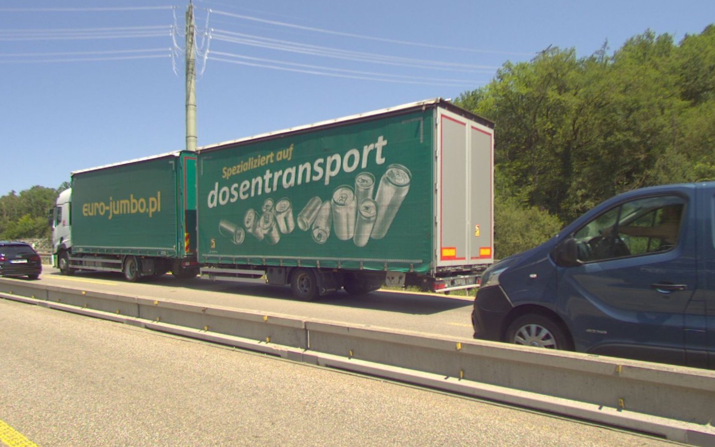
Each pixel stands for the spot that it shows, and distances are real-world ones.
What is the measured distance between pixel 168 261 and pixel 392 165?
30.9 feet

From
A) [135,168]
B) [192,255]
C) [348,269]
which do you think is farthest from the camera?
[135,168]

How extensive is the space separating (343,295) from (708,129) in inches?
1805

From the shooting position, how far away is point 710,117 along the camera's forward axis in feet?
166

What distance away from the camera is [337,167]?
35.8 feet

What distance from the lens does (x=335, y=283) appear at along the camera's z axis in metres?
11.3

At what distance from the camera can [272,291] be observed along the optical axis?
14.3 meters

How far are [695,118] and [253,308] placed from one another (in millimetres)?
50894

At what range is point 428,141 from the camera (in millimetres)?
9565

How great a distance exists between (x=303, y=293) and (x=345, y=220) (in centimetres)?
369

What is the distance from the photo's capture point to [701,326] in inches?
176

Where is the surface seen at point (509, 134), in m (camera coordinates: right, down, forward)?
(2.81, -1.61, 9.54)

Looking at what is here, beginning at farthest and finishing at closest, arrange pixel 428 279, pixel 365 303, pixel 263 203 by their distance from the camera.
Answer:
pixel 263 203, pixel 365 303, pixel 428 279

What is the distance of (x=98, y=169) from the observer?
18082 millimetres

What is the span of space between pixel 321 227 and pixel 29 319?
19.8ft

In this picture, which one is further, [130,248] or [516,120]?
[130,248]

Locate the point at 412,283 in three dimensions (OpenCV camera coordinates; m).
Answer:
(1.16, 1.23, 10.74)

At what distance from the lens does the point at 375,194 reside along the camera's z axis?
10283 mm

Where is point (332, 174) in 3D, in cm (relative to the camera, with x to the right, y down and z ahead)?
(-56, -105, 1103)

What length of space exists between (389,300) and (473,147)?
4.65 m

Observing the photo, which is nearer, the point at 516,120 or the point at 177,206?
the point at 516,120

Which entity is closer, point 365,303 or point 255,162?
point 365,303

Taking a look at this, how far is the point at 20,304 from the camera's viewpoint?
1176 cm
